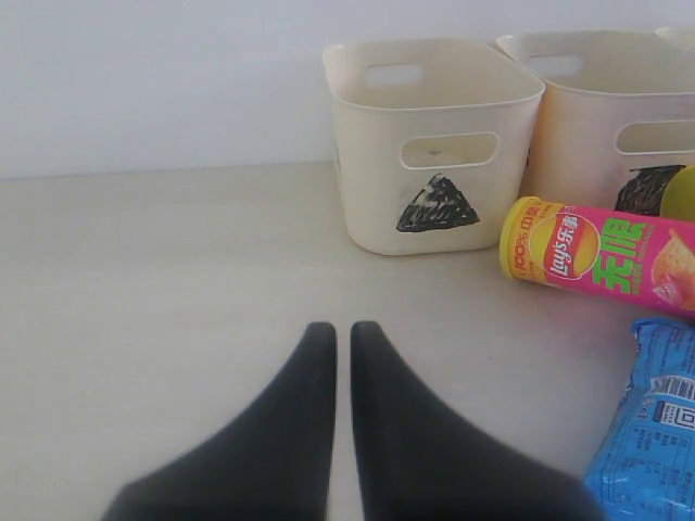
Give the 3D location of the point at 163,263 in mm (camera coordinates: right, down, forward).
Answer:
(-168, 25, 497)

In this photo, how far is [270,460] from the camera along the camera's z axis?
0.063 metres

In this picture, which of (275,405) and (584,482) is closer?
(275,405)

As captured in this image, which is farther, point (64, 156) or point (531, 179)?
point (64, 156)

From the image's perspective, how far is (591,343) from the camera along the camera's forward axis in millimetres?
389

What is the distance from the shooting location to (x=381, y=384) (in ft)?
0.284

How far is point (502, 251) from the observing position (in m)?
0.401

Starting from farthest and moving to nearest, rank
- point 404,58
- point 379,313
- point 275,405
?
point 404,58, point 379,313, point 275,405

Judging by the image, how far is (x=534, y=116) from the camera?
17.00 inches

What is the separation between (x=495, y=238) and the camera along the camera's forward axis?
491 mm

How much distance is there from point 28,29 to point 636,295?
634 millimetres

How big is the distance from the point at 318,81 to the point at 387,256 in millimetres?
259

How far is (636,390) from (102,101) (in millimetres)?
607

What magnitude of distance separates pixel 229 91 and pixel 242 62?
0.039 metres

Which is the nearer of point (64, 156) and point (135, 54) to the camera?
point (135, 54)

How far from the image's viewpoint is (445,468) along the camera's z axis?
0.061 meters

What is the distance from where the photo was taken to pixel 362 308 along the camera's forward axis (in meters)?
0.429

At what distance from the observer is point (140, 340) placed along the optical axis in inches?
15.98

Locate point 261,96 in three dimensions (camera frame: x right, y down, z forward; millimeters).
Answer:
(-101, -168, 643)

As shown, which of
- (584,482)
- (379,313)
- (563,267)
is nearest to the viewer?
(584,482)

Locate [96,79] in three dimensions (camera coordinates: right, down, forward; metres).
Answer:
(-0.285, -0.179, 0.617)

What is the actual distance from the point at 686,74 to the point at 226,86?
483 mm

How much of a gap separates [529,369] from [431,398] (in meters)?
0.314
